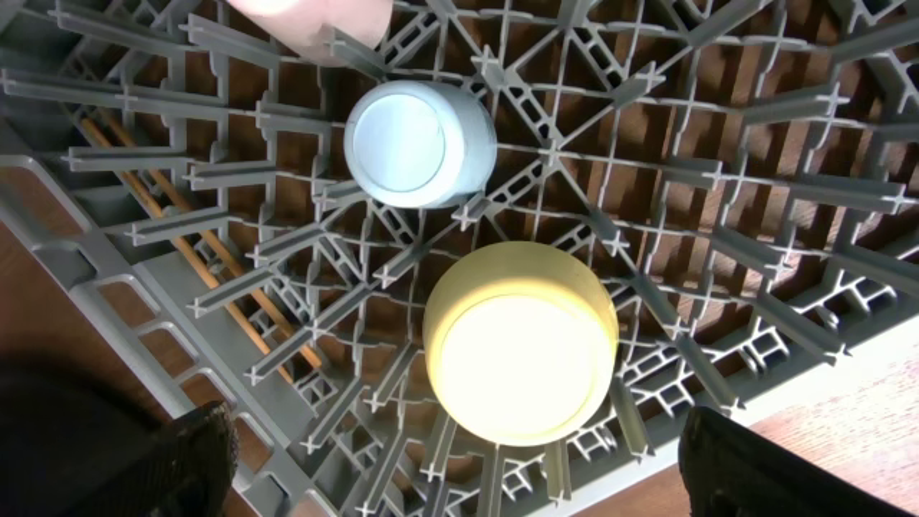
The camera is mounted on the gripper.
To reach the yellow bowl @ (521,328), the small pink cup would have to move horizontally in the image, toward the right.
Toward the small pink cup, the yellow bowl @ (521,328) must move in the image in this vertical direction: up.
